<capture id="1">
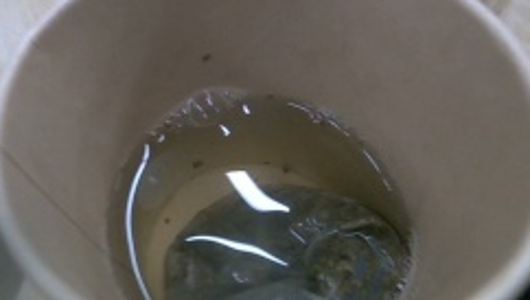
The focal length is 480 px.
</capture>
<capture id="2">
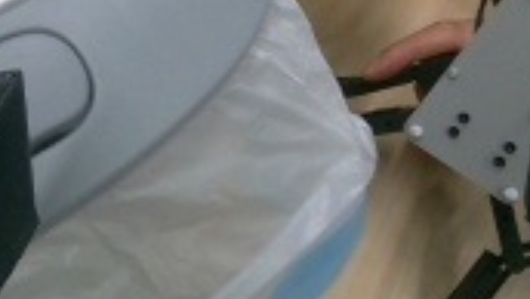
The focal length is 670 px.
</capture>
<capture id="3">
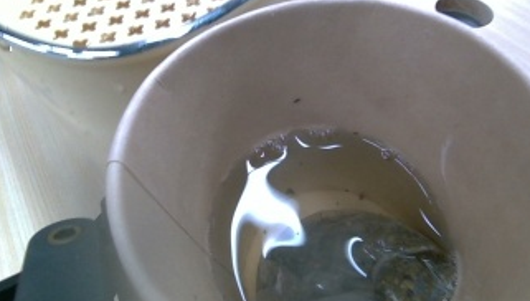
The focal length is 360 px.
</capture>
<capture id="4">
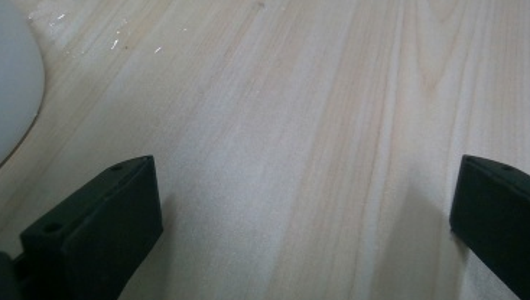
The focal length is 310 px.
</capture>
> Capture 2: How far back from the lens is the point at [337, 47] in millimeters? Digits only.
442
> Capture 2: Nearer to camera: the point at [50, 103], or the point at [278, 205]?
point at [50, 103]
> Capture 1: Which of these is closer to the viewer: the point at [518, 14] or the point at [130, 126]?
point at [130, 126]
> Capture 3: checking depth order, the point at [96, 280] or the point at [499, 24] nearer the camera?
point at [96, 280]
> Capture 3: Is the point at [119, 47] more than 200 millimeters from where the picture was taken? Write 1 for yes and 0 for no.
0
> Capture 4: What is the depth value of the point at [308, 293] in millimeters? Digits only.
88
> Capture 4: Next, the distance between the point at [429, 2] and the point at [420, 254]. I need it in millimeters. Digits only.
120
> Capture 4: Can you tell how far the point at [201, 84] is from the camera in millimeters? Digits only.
124
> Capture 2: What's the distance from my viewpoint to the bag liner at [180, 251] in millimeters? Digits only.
142
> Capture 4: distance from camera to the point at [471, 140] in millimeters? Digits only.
111
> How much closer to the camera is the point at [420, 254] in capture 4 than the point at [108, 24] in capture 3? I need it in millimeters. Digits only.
59
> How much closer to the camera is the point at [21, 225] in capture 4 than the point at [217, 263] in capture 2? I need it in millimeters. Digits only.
48
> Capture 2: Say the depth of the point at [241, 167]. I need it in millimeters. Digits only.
144
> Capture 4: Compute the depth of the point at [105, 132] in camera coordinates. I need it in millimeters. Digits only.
114
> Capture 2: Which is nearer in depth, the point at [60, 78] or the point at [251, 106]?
point at [60, 78]
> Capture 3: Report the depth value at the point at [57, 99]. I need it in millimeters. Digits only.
136
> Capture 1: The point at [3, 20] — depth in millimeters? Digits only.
187
